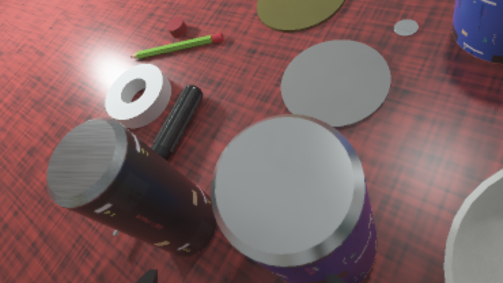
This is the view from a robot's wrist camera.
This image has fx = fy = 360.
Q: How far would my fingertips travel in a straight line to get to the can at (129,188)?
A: 0.078 meters.
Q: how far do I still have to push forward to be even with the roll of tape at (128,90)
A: 0.261 meters.
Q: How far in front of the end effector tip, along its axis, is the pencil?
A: 0.279 meters.
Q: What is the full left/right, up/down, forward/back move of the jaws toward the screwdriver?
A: 0.050 meters to the left, 0.027 meters up and 0.194 meters forward.
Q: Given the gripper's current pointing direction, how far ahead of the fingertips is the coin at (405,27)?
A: 0.185 meters.
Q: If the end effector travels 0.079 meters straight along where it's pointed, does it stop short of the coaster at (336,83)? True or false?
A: True.
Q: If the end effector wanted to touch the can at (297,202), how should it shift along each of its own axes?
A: 0.026 meters to the right, 0.024 meters up and 0.020 meters forward.
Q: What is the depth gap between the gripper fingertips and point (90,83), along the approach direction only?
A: 0.314 meters.
